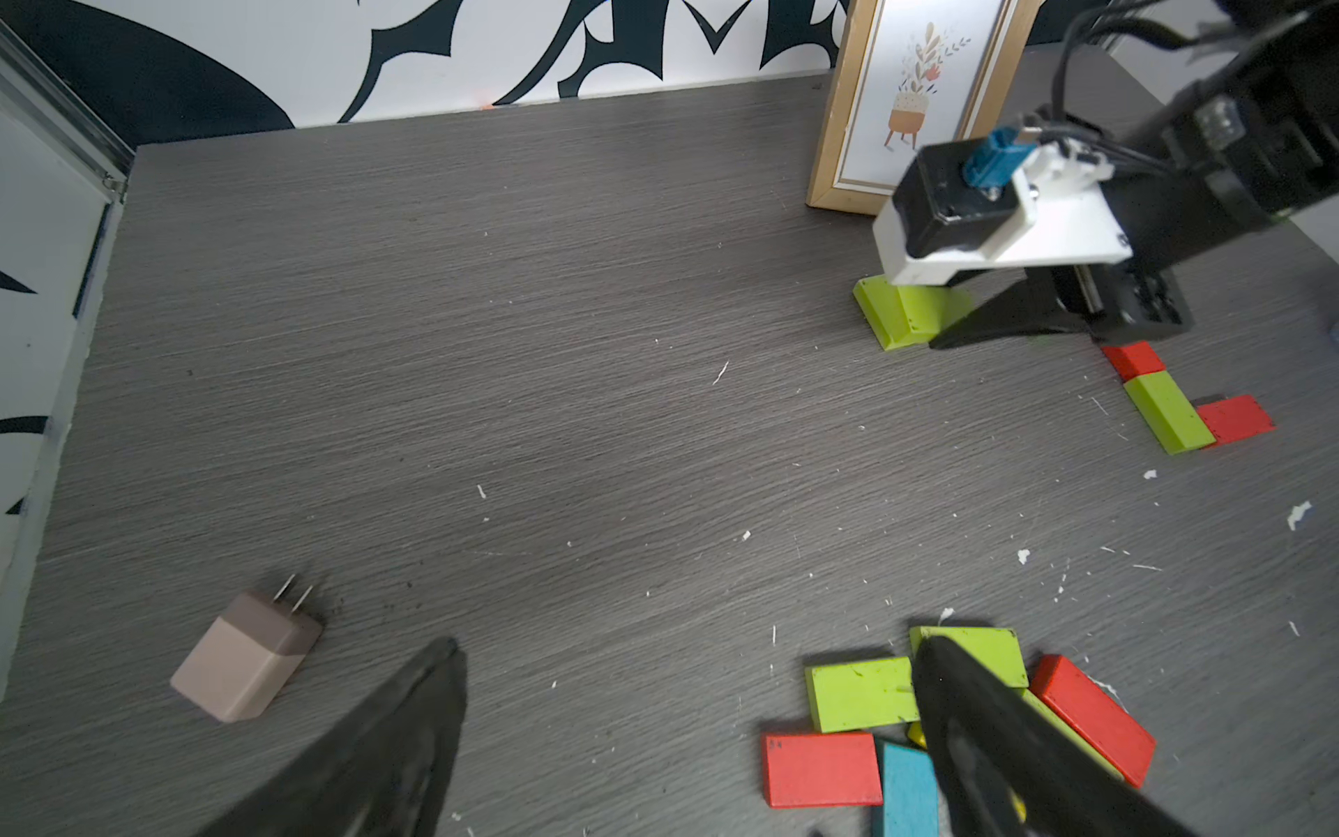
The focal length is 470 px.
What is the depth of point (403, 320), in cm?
35.7
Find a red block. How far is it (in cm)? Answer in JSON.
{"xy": [820, 771], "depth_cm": 24.3}
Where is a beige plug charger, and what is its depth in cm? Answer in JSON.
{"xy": [258, 640], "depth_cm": 23.8}
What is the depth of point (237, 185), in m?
0.40
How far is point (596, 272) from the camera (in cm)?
39.0
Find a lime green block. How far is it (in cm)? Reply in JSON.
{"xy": [1169, 413], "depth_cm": 35.8}
